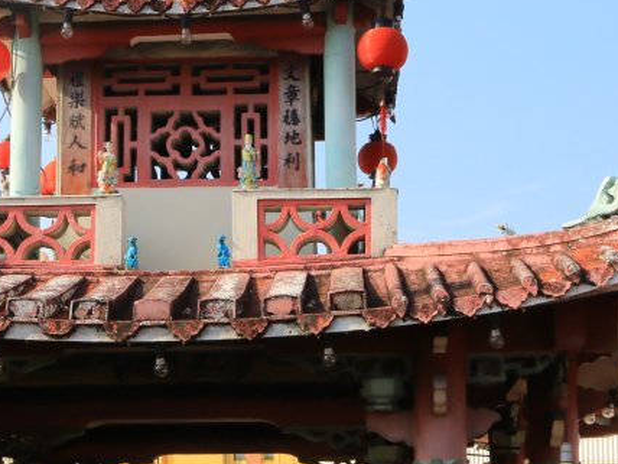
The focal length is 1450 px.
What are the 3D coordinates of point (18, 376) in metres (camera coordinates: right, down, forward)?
(-1.60, 0.79, 7.84)

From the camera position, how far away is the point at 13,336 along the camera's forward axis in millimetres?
6974

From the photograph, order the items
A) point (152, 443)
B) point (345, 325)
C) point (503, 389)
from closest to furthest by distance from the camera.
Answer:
1. point (345, 325)
2. point (503, 389)
3. point (152, 443)

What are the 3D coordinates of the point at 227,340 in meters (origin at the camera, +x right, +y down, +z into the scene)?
(-0.40, 0.52, 6.99)

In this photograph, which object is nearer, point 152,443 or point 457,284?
point 457,284

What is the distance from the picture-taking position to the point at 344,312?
6.94 m

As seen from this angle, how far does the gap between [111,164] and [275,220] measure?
3.40 ft

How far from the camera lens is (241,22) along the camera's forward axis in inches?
378

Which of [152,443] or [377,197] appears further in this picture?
[152,443]

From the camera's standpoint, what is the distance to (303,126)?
962 centimetres

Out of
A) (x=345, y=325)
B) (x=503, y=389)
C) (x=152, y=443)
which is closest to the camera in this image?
(x=345, y=325)

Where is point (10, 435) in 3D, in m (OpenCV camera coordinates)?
(-1.88, 1.28, 9.00)

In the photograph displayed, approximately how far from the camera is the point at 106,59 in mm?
9690

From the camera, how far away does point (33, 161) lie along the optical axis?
9244 millimetres

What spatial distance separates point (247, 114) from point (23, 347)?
2.89 m

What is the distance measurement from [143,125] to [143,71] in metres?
0.42

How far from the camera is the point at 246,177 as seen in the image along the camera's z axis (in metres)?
8.72

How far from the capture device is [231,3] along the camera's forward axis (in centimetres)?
934

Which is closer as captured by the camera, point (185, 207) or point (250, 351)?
point (250, 351)

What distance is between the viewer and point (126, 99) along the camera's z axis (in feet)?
31.9

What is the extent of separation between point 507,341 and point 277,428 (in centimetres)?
182

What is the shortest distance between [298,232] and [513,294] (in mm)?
1949

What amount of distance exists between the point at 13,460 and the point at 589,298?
14.5 feet
